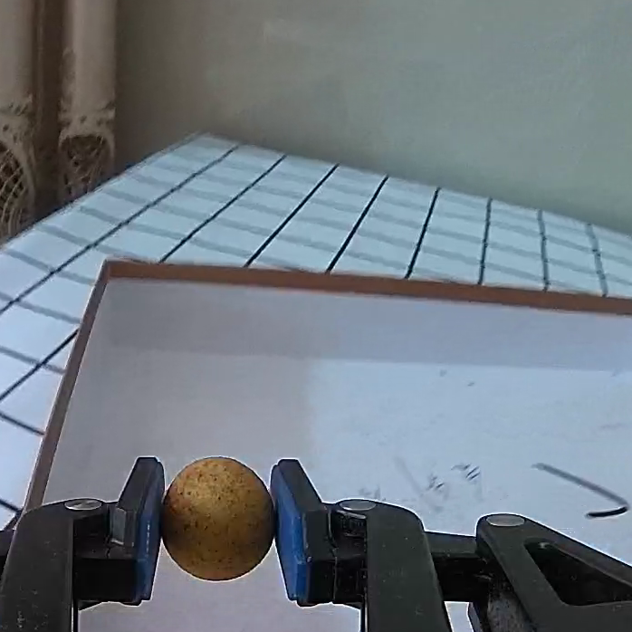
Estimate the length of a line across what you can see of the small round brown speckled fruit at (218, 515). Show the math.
Physical size: about 2.4 cm
Opposite edges: (218, 457), (218, 581)
Size in the image = 581 - 457 = 124 px
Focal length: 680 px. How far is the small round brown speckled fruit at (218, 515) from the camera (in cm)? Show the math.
Depth = focal length * physical size / size in the image = 680 * 2.4 / 124 = 13.2 cm
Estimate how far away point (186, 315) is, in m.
0.311
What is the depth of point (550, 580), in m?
0.081
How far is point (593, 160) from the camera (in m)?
0.528
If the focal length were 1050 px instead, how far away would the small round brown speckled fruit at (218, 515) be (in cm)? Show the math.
Depth = focal length * physical size / size in the image = 1050 * 2.4 / 124 = 20.3 cm
